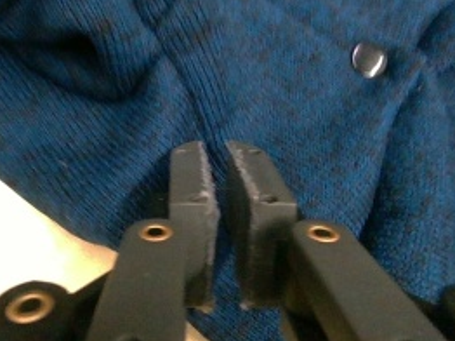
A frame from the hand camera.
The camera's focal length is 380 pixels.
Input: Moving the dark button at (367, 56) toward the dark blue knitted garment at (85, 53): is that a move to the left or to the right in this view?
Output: left
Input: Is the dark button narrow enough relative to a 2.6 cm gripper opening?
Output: yes
